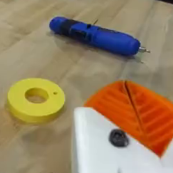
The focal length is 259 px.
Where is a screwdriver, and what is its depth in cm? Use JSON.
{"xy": [96, 35], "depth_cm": 55.7}
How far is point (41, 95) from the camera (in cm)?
42.1
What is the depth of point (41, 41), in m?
0.57
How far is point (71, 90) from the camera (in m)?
0.45
